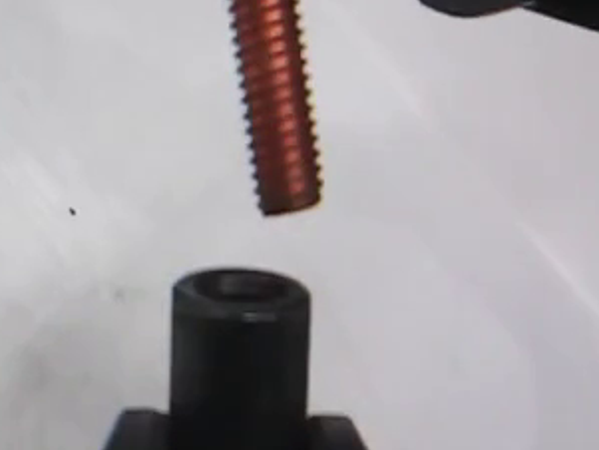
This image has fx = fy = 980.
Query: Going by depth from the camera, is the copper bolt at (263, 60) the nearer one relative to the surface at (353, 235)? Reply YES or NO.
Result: YES
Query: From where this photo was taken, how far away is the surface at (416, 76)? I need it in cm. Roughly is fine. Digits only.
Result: 57
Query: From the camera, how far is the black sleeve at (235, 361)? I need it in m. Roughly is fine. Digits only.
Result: 0.10
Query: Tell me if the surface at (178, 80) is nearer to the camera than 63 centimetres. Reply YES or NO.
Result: YES
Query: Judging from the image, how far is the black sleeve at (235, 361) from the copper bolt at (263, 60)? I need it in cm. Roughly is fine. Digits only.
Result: 3
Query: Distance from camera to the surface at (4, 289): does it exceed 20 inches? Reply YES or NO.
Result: NO
